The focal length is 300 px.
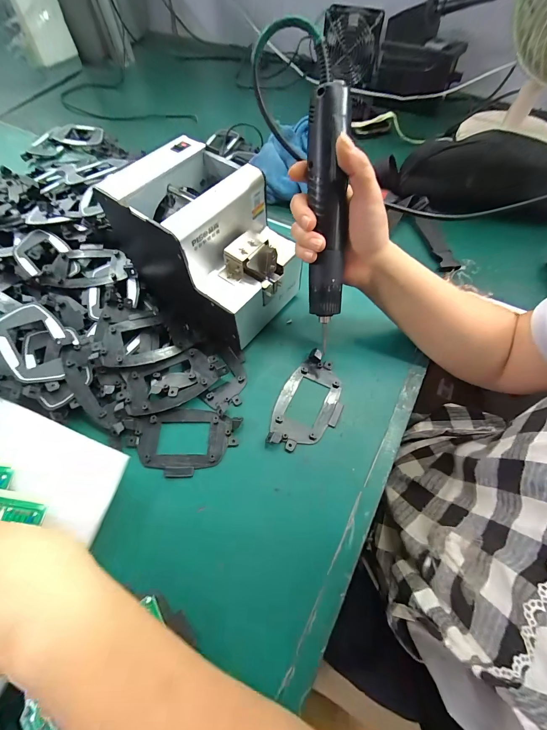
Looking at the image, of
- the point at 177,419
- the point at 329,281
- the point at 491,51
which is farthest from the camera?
the point at 491,51

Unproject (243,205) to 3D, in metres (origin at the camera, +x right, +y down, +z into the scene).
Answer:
(-0.032, -0.167, 0.313)

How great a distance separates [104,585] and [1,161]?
31.30 inches

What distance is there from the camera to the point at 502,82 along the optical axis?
577 mm

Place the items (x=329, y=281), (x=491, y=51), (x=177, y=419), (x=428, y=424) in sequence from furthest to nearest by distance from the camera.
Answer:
1. (x=491, y=51)
2. (x=428, y=424)
3. (x=177, y=419)
4. (x=329, y=281)

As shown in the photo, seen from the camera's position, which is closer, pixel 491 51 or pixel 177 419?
pixel 177 419

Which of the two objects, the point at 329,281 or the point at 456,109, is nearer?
the point at 329,281

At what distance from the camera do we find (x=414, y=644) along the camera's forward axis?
31.2 cm

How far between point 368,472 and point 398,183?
477 millimetres

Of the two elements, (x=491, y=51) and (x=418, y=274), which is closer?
(x=418, y=274)

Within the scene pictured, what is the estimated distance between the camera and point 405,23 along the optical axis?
582 millimetres

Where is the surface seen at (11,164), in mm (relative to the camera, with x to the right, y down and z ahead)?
(-508, -389, 581)

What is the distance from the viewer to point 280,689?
0.751ft

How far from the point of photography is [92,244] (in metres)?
0.417

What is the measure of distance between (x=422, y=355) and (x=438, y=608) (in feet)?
0.821

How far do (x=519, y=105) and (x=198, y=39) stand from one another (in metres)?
0.887

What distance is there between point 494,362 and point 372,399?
14.0 centimetres

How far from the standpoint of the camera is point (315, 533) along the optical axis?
0.925ft

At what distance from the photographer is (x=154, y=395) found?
1.089ft

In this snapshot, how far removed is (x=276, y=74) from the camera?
2.374 ft

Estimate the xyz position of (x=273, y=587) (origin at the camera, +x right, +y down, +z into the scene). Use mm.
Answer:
(0, 195, 262)

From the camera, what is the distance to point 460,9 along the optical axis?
1.771ft

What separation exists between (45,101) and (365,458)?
3.367 ft
